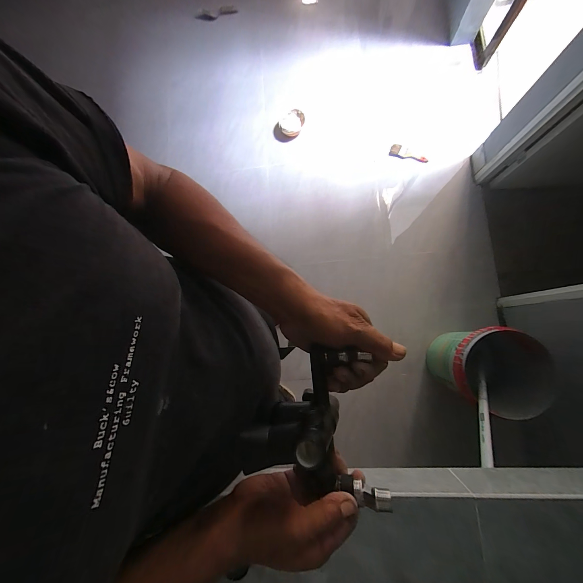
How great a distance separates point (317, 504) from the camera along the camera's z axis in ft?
0.847

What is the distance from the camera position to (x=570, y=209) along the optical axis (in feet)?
4.103

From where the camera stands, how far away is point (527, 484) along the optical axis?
1.628ft

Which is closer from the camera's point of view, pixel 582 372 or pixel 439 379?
pixel 582 372

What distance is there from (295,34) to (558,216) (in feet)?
6.064

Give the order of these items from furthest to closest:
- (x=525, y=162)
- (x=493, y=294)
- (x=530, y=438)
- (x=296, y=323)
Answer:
1. (x=493, y=294)
2. (x=525, y=162)
3. (x=530, y=438)
4. (x=296, y=323)

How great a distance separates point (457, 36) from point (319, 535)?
2.292 meters

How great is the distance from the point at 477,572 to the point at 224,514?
50.0 cm

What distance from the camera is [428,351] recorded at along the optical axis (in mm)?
1208

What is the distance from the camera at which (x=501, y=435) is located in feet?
2.815

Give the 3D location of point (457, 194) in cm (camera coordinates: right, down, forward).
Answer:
(97.3, -57.1, 152.4)

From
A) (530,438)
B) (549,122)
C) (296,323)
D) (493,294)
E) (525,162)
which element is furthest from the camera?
(493,294)

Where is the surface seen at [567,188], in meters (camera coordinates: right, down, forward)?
(1.310, -0.491, 1.233)

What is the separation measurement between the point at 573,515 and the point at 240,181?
65.73 inches

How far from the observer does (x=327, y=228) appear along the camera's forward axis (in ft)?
4.811

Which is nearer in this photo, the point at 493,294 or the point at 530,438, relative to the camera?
the point at 530,438

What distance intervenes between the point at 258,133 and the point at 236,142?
13.7cm

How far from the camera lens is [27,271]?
0.139 metres

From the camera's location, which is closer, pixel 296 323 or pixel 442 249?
pixel 296 323

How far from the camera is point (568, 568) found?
445mm

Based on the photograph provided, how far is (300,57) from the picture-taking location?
1.611 meters

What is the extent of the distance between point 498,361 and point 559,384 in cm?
19.0

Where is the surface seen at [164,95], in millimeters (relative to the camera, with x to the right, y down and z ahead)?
(-722, -1117, 1479)
